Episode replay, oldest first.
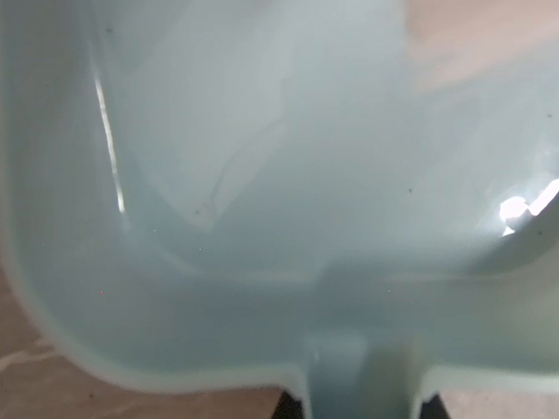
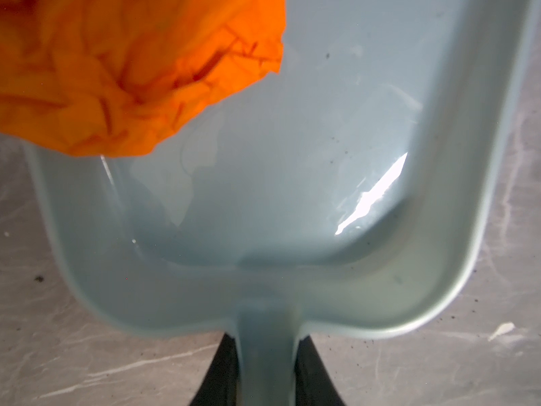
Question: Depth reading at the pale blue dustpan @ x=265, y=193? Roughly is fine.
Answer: Its depth is about 8 centimetres.

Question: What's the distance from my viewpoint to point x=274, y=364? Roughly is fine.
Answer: I'd say 7 centimetres.

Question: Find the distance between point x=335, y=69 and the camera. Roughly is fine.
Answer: It's 7 centimetres away.

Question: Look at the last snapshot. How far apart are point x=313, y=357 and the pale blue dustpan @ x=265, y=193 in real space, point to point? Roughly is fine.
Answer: Just about 5 centimetres.

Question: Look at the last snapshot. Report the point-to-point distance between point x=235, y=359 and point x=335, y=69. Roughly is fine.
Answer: Just about 10 centimetres.

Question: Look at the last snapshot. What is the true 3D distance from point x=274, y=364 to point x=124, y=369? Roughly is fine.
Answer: Roughly 10 centimetres in a straight line.

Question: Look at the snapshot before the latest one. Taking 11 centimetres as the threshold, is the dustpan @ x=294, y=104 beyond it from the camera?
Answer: Nope.

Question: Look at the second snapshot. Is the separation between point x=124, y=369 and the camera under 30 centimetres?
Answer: Yep.

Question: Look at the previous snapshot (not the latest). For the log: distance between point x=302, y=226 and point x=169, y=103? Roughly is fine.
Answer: About 4 centimetres apart.

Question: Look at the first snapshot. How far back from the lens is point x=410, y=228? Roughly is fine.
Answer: Point x=410, y=228 sits about 9 centimetres away.

